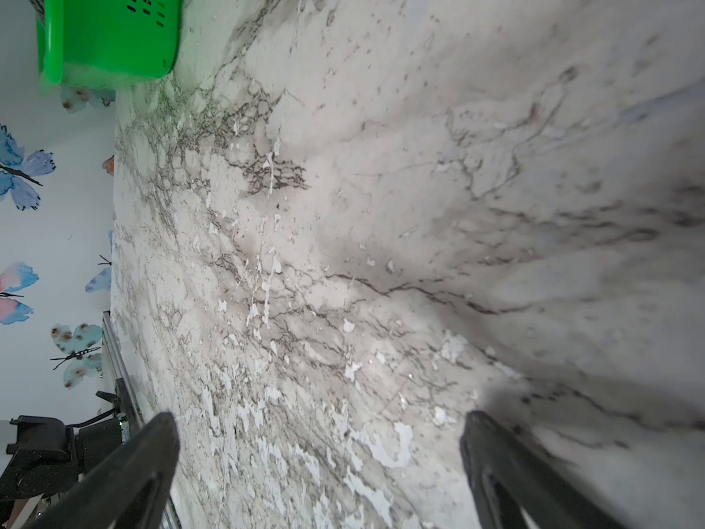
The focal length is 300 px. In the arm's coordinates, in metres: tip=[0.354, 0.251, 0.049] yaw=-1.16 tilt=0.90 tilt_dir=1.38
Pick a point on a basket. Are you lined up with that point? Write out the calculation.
Basket: at (105, 45)
Going straight down, the gripper lands at: (386, 391)
Error right in the picture ≈ -0.230 m
Error up in the picture ≈ 0.219 m
Picture right, in the arm's axes = (cos(yaw), sin(yaw)) = (cos(-1.16), sin(-1.16)) = (0.399, -0.917)
Picture up, in the arm's axes = (-sin(yaw), cos(yaw)) = (0.917, 0.399)
Move = error right × picture right + error up × picture up = -0.230 × (0.399, -0.917) + 0.219 × (0.917, 0.399) = (0.109, 0.298) m
New position = tip + move = (0.354, 0.251) + (0.109, 0.298) = (0.463, 0.549) m
Distance to move = √(0.109² + 0.298²) = 0.317 m
Lined up (within 0.02 m)? 0.317 ≥ 0.02, so no
